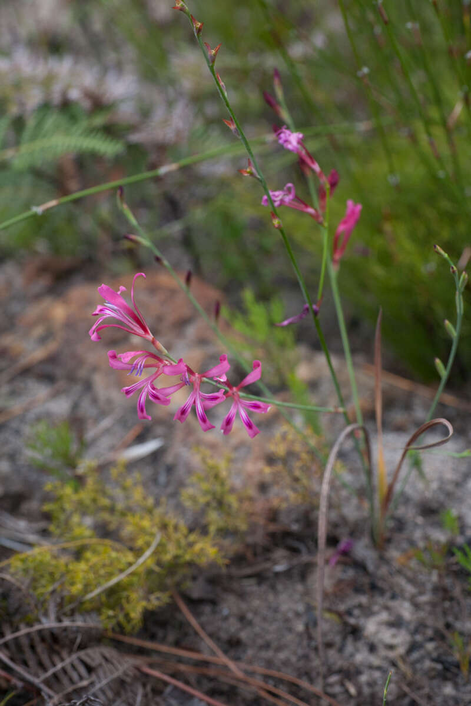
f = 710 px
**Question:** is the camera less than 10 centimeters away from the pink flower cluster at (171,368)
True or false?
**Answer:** False.

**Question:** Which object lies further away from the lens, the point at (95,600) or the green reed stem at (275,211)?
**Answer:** The point at (95,600).

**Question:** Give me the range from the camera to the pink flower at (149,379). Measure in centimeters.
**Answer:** 26 centimeters.

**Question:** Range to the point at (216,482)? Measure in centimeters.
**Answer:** 37 centimeters.

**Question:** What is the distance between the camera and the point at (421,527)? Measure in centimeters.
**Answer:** 38 centimeters.

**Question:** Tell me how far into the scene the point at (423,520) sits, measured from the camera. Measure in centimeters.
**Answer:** 39 centimeters.

